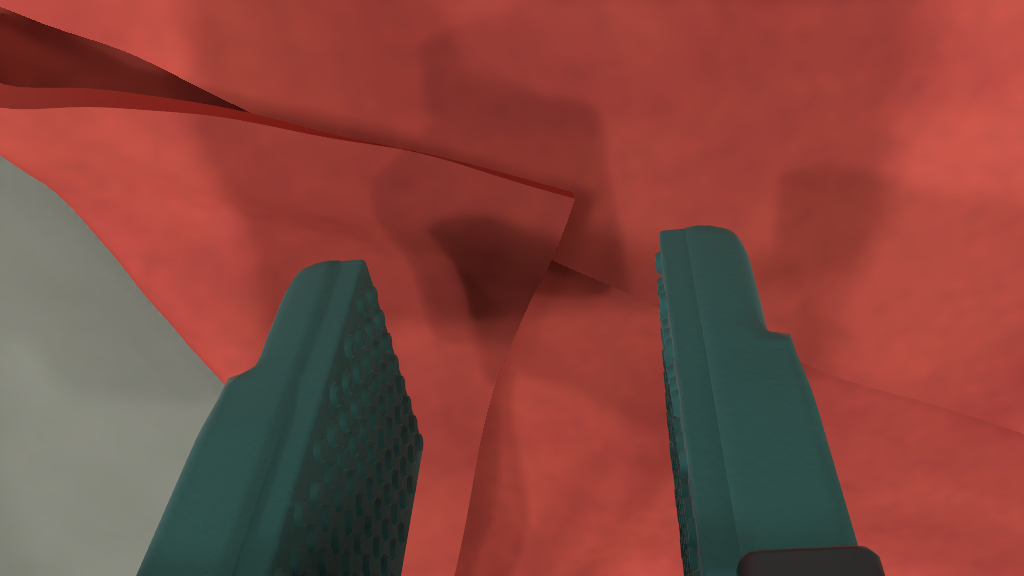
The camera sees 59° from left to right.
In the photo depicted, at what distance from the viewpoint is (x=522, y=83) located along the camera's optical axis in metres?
0.135

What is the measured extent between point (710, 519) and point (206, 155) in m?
0.092

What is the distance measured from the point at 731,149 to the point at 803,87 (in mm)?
14

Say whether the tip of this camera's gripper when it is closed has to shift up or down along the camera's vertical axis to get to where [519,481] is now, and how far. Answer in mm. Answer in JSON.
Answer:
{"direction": "down", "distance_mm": 32}

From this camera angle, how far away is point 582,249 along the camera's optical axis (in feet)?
0.491

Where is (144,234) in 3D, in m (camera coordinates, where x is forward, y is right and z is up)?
(0.144, -0.058, 0.008)

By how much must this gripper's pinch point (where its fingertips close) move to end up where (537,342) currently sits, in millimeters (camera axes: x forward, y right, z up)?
(38, 2, -1)

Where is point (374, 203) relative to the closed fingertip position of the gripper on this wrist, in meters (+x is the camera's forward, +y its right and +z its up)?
(0.007, -0.023, 0.022)

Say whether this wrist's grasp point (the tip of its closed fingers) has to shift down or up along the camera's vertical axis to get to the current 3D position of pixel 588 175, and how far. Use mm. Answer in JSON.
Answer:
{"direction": "up", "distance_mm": 26}

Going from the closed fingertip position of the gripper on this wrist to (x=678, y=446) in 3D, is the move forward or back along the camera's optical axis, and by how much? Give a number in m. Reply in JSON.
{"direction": "back", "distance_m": 0.037}

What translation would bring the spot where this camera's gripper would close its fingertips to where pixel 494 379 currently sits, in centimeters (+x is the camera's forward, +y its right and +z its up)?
(3.6, -0.6, -0.8)

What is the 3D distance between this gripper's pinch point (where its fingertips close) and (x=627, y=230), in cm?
3.0

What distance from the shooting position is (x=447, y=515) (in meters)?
0.175

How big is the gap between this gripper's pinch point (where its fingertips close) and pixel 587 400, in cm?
4.9

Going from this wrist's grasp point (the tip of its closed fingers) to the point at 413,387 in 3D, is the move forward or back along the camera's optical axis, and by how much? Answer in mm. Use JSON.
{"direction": "forward", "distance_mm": 36}

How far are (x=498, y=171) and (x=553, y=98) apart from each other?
1.4cm

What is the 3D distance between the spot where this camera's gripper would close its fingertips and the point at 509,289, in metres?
0.023

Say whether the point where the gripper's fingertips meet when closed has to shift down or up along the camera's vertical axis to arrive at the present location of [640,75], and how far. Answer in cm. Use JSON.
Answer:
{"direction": "up", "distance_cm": 4.0}

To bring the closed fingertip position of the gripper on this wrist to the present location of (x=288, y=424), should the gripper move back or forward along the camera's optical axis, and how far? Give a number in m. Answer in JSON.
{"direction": "back", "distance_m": 0.033}

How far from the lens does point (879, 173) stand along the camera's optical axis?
0.143 meters
